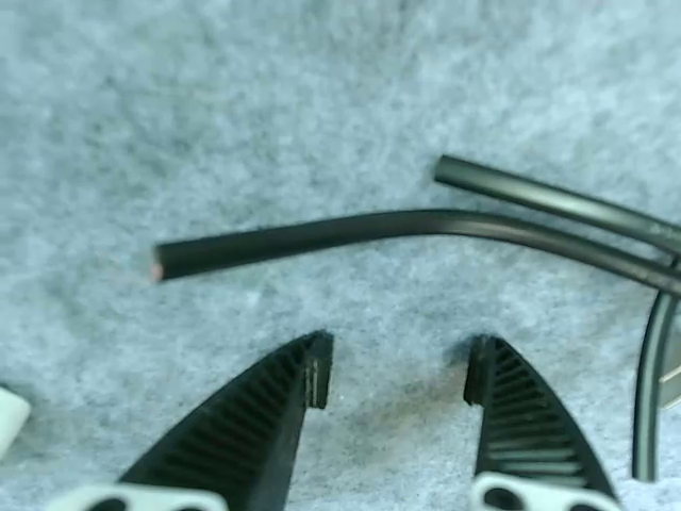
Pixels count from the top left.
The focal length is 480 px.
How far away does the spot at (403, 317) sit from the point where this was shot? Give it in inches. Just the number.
6.2

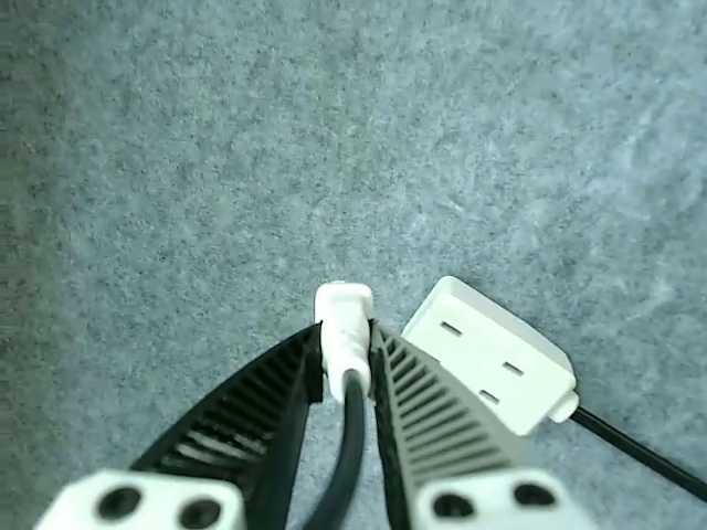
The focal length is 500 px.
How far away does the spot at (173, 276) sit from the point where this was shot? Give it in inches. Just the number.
7.8

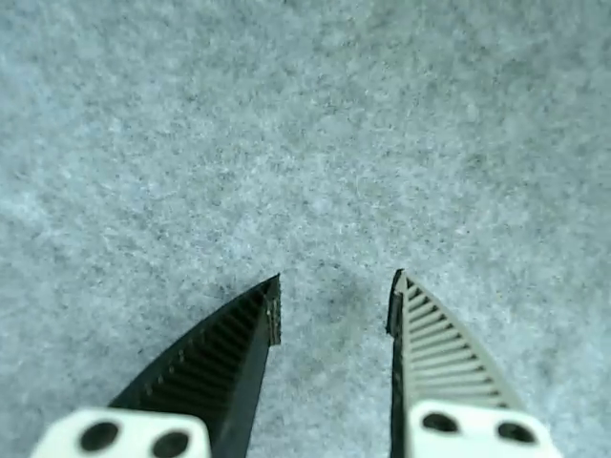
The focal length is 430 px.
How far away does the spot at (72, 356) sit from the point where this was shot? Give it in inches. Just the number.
4.9

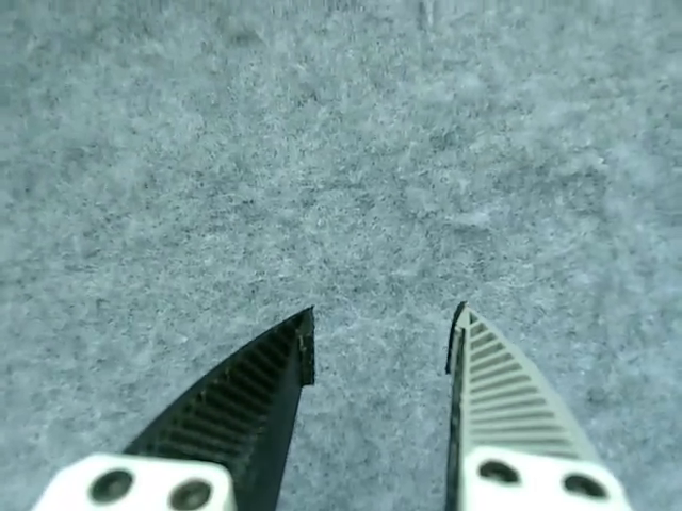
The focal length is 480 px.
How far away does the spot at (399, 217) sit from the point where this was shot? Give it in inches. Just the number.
6.0

